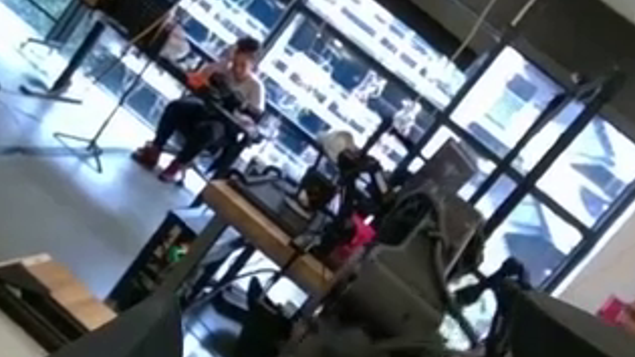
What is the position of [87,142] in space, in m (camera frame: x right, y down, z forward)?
(-1.410, -0.220, 3.947)

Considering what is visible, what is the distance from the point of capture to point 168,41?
389.2cm

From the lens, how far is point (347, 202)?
2.256 metres

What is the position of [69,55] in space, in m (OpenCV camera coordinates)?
(-1.673, -0.825, 4.358)

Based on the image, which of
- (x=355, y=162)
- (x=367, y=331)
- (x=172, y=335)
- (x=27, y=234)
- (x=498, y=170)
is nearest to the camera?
(x=172, y=335)

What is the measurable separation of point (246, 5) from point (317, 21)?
1.629 ft

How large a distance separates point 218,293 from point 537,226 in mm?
2641

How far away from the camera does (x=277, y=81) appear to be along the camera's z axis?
14.863ft

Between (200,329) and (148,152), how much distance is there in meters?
1.843

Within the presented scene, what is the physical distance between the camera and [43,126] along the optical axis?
374.2cm

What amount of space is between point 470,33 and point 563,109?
2.676 feet

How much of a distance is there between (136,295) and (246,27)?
253.7cm

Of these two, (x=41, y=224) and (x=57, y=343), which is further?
(x=41, y=224)

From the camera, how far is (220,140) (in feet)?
13.629

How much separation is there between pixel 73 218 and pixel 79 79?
5.398ft

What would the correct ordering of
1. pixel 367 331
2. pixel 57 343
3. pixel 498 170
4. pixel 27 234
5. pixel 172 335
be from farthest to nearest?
pixel 498 170, pixel 27 234, pixel 57 343, pixel 367 331, pixel 172 335

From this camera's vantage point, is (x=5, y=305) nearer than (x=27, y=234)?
Yes

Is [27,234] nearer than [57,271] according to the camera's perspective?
No

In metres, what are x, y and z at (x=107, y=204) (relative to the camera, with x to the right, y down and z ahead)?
(-1.126, 0.142, 3.445)

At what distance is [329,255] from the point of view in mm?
2178

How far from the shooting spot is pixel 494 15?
15.092ft

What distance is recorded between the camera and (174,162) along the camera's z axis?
4.213 meters

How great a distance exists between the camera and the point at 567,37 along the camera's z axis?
181.38 inches
